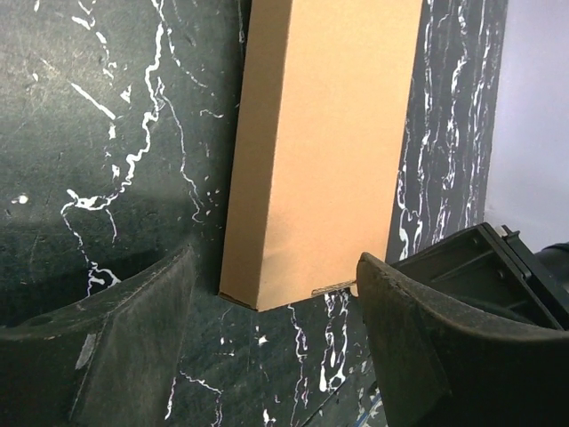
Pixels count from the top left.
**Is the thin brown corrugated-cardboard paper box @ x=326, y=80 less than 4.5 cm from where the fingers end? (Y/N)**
N

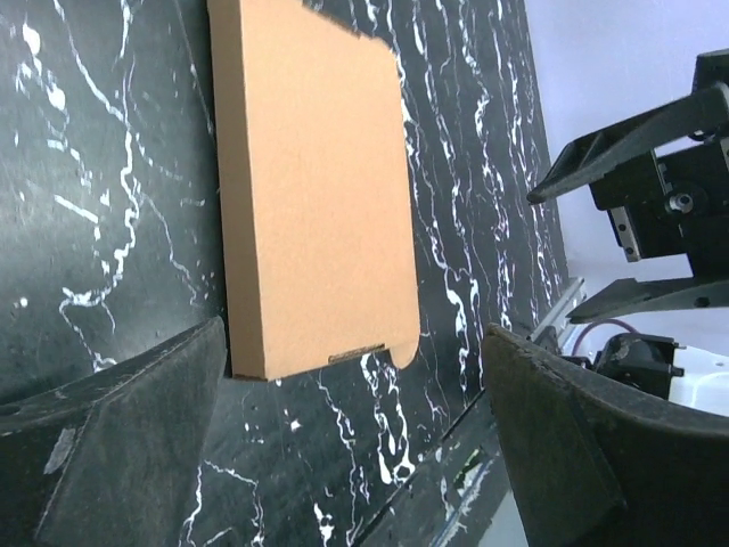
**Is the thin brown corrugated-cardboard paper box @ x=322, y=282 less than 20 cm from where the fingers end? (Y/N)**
Y

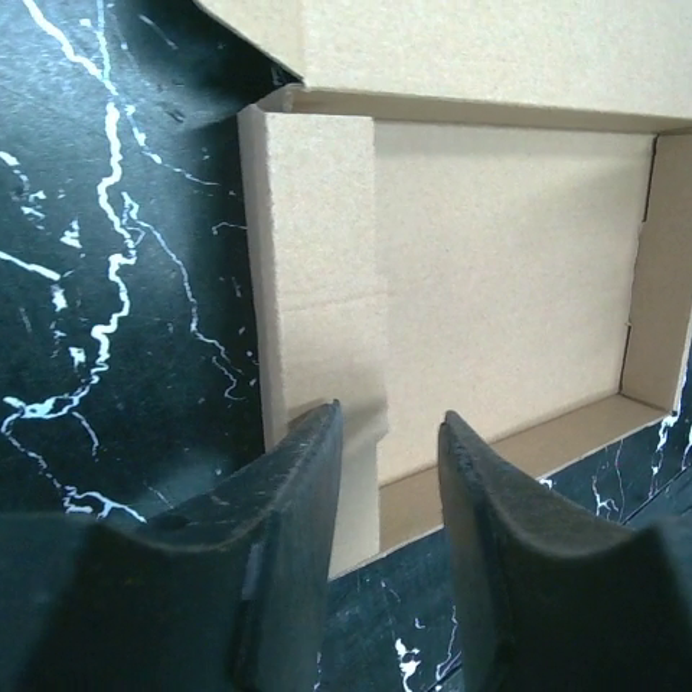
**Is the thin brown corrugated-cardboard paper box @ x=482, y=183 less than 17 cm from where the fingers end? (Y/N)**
Y

